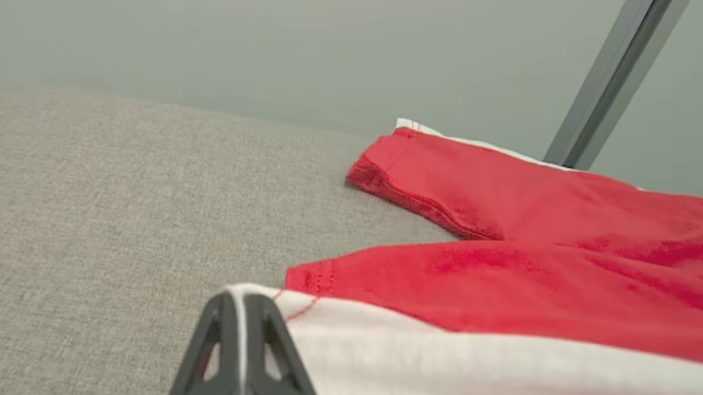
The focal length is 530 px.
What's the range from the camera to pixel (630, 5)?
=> 0.654 m.
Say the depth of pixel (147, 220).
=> 0.236 m.
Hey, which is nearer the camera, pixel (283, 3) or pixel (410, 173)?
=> Pixel (410, 173).
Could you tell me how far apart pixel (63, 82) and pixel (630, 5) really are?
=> 0.648 m.
